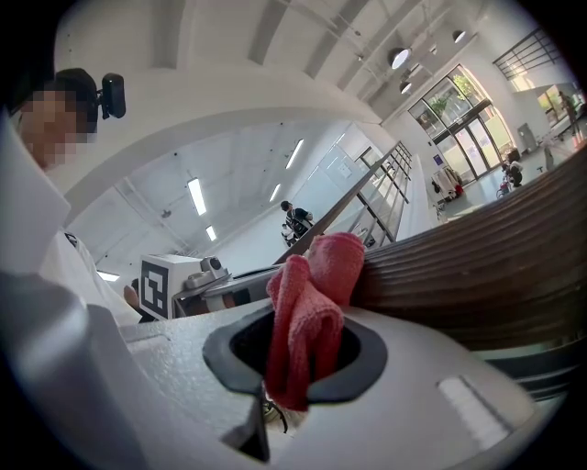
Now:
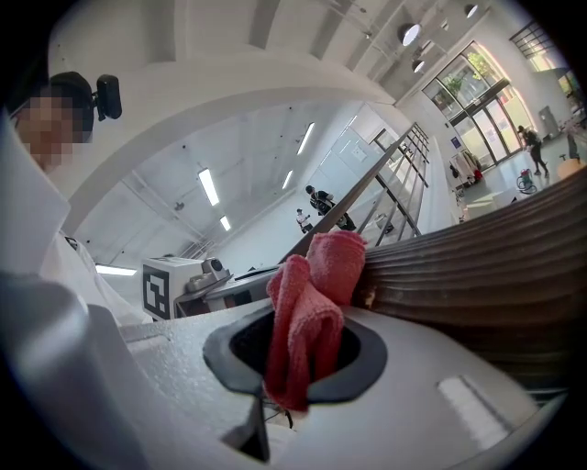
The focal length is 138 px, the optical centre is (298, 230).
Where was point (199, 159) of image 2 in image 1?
[189, 167]
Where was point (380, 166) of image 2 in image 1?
[364, 182]
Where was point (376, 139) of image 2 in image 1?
[362, 157]
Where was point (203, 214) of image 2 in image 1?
[189, 223]
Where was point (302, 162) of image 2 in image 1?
[290, 176]
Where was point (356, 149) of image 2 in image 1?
[342, 166]
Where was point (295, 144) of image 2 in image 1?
[284, 159]
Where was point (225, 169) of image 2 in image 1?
[214, 179]
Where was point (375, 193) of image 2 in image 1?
[359, 208]
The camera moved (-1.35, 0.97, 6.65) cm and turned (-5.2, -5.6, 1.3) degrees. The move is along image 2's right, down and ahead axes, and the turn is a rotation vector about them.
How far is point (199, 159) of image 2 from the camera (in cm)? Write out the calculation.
Same point in image 1: (189, 167)
Lens distortion: too large to triangulate
Depth: about 244.2 cm
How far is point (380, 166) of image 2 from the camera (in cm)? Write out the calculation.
Same point in image 1: (364, 182)
Lens distortion: too large to triangulate
Depth: about 124.0 cm
